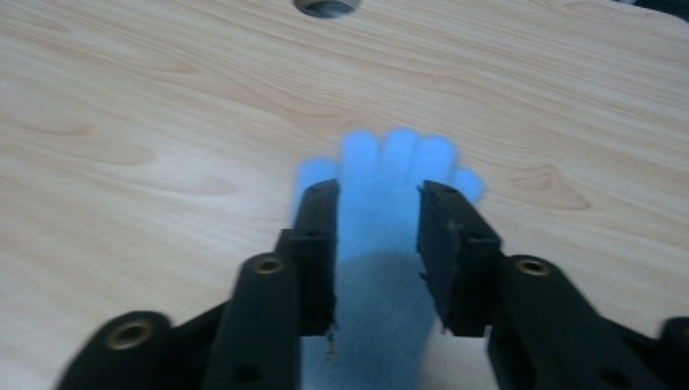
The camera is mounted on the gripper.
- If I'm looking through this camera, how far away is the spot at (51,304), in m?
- 0.144 m.
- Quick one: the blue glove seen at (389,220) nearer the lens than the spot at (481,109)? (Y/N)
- Y.
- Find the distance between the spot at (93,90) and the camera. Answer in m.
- 0.203 m.
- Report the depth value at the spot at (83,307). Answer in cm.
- 14.3 cm.
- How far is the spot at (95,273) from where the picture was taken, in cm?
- 15.0 cm.
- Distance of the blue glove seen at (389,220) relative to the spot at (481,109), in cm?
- 9.7 cm.
